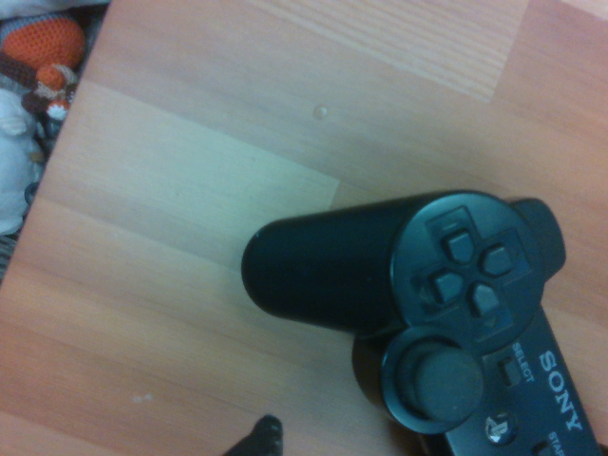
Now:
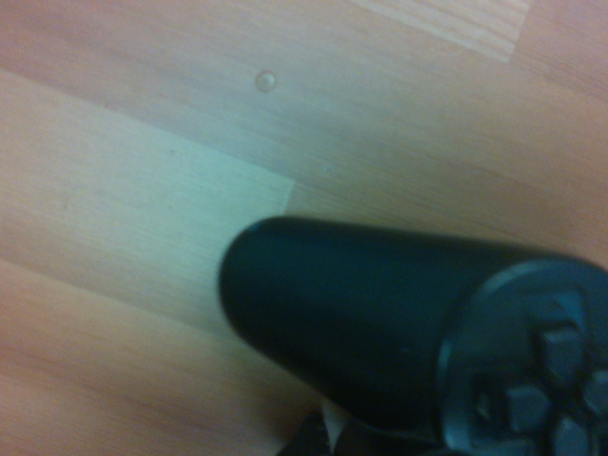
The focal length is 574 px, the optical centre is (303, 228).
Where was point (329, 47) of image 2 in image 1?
[365, 89]
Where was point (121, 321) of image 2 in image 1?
[213, 278]
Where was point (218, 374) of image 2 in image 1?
[281, 318]
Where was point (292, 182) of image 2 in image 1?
[337, 181]
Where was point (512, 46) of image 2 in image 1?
[492, 91]
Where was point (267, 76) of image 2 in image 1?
[322, 108]
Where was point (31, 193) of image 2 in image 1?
[154, 185]
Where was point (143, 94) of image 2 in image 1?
[235, 118]
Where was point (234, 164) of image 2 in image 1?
[296, 169]
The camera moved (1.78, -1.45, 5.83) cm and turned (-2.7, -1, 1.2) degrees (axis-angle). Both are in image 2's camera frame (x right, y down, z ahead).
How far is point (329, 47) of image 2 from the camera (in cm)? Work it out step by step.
In image 1: (365, 89)
Lens distortion: small
Without the rotation = (365, 89) rotated by (2.7, 1, -1.2) degrees = (373, 58)
Disparity in x = 373 - 329 = 44 px
Pixels from centre = 373 - 303 = 70 px
Depth = (focal length * move right - pixels from centre * move ahead) / disparity = (574 * 1.78 - 70 * 5.83) / 44 = (1021.72 - 408.1) / 44 = 613.62 / 44 = 13.9 cm
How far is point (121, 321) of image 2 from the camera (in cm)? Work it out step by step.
In image 1: (213, 278)
Lens distortion: small
Without the rotation = (213, 278) rotated by (2.7, 1, -1.2) degrees = (224, 253)
Disparity in x = 224 - 121 = 103 px
Pixels from centre = 224 - 303 = -79 px
Depth = (focal length * move right - pixels from centre * move ahead) / disparity = (574 * 1.78 - (-79) * 5.83) / 103 = (1021.72 - (-460.57)) / 103 = 1482.29 / 103 = 14.4 cm
